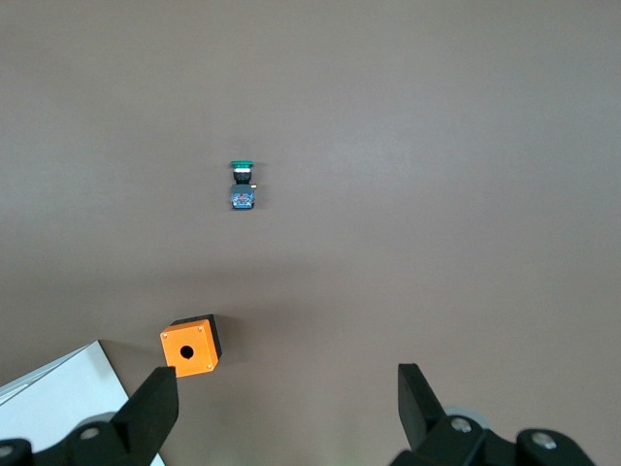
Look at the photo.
Could you work out the distance between the green button near (241,184) and the orange box near (191,345)?
Answer: I'd say 270 millimetres.
From this vantage point, how far off is the orange box near (191,345)?
Answer: Approximately 600 millimetres.
need width of the orange box near (191,345)
Answer: roughly 85 millimetres
camera to the green button near (241,184) distance pls
Answer: About 616 millimetres from the camera.
